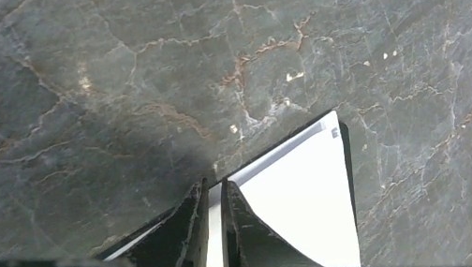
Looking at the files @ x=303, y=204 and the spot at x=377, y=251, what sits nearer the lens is the files @ x=303, y=204.
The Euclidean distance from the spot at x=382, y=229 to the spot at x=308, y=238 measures 6.4 cm.
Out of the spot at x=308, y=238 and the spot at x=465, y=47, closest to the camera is the spot at x=308, y=238.
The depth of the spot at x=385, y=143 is 21.5 cm.
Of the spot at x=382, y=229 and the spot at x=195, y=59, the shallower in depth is the spot at x=195, y=59.
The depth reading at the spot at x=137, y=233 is 14.0 cm.
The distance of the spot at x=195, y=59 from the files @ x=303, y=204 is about 8.8 cm.
